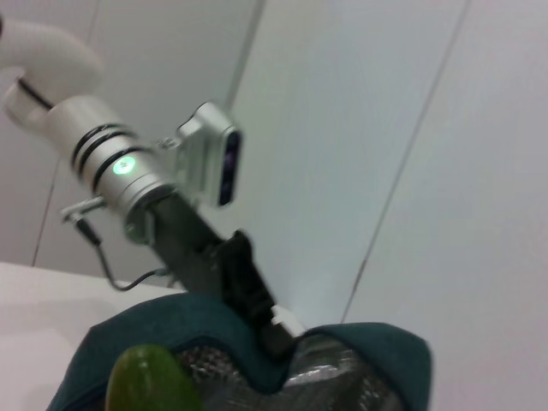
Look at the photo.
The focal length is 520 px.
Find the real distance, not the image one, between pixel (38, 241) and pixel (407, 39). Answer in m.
roughly 0.972 meters

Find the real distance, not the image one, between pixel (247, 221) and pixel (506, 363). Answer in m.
roughly 0.554 meters

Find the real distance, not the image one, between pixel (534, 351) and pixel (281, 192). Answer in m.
roughly 0.480 meters

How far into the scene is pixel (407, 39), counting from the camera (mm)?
Looks like 639 millimeters.

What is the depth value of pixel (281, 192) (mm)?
Maybe 836 millimeters.

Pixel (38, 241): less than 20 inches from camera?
No.

